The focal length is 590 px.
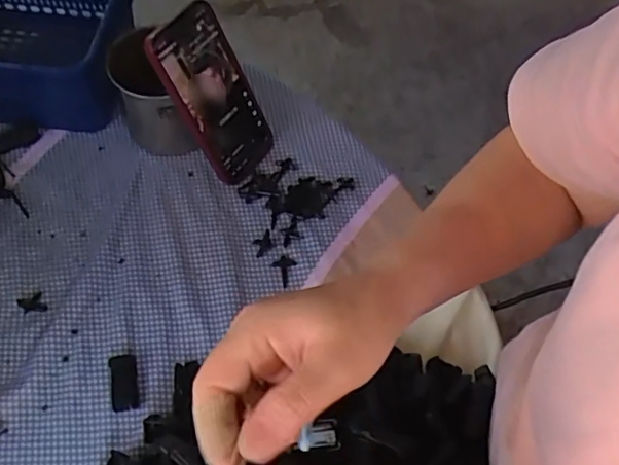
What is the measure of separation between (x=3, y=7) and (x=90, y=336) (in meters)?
0.436

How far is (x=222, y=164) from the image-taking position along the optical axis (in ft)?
1.900

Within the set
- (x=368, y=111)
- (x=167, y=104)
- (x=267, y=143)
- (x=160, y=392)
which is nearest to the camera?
(x=160, y=392)

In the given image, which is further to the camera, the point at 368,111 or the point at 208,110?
the point at 368,111

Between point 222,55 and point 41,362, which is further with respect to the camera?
point 222,55

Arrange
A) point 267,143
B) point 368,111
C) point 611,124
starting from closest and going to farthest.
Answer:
point 611,124 < point 267,143 < point 368,111

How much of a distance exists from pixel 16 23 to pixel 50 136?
17.5 cm

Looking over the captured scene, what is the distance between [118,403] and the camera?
0.470 metres

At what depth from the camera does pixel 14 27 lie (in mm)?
700

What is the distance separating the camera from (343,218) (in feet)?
1.894

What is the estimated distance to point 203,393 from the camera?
0.831 ft

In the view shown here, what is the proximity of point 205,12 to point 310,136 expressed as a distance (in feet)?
0.569

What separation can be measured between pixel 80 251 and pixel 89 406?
14.9 cm

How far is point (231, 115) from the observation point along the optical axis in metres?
0.571

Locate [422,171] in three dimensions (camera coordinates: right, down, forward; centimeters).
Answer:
(30.8, -16.7, 161.6)

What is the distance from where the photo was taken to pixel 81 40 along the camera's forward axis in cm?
68.9

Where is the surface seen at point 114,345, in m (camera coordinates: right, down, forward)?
(-0.167, 0.097, 0.502)

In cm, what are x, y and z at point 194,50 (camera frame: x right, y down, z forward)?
(-10.1, -15.9, 52.3)

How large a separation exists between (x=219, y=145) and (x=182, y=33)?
107mm

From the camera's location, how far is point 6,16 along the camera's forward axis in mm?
699

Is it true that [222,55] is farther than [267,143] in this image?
No

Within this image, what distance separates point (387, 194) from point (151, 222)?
0.234 meters

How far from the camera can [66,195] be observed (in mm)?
582
